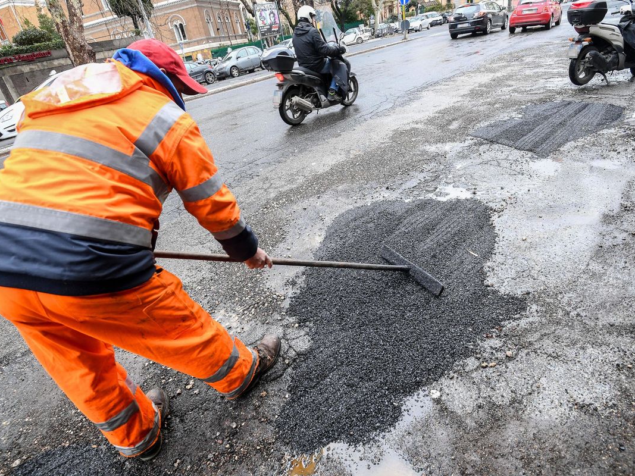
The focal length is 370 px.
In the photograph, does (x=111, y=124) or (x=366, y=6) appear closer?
(x=111, y=124)

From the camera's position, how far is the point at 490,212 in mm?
3462

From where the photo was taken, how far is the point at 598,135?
4670mm

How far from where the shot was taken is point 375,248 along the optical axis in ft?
10.4

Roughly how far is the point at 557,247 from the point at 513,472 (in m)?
1.90

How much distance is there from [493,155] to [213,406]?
422cm

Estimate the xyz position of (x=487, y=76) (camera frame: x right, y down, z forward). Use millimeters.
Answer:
(4111, -3906, 8951)

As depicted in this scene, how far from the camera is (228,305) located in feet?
9.44

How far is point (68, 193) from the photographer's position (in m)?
1.26

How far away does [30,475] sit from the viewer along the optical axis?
1.90 metres

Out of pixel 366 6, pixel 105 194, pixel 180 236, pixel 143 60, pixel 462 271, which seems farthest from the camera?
pixel 366 6

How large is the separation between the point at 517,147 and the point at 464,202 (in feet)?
5.49

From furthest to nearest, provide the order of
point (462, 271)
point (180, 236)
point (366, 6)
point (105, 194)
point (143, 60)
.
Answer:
1. point (366, 6)
2. point (180, 236)
3. point (462, 271)
4. point (143, 60)
5. point (105, 194)

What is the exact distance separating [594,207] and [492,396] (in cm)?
235

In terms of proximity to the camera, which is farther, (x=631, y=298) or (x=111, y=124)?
(x=631, y=298)

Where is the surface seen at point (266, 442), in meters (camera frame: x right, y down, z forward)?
(-0.26, 1.04, 1.86)

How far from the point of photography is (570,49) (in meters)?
6.54

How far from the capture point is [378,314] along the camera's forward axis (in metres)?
2.49

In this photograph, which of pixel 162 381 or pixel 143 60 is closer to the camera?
pixel 143 60

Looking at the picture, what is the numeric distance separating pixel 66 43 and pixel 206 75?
25.9 ft

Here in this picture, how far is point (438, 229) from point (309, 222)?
1271mm

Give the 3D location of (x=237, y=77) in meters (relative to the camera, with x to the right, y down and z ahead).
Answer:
(-4.96, -9.93, 22.64)

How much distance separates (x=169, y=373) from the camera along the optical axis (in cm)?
237
